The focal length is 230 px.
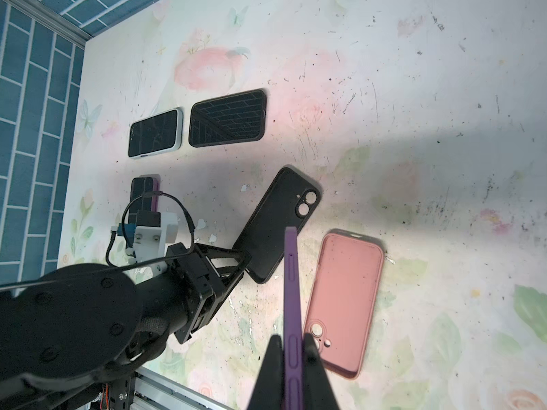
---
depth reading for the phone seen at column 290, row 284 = 10 centimeters.
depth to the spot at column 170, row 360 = 40 centimeters.
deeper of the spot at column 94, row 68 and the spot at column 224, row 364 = The spot at column 94, row 68.
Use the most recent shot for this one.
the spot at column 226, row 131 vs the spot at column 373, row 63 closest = The spot at column 373, row 63.
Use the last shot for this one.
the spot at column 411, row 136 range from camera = 26 centimeters.
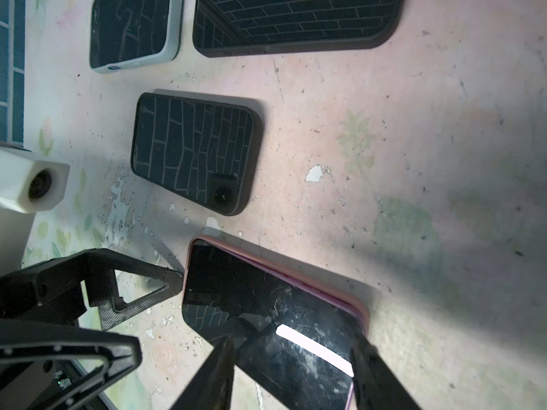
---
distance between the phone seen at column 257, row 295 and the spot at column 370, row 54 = 16 centimeters.
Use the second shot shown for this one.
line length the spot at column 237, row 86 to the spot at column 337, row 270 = 15 centimeters.
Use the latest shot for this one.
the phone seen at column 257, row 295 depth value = 16 centimeters.
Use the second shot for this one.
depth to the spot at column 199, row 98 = 20 centimeters.
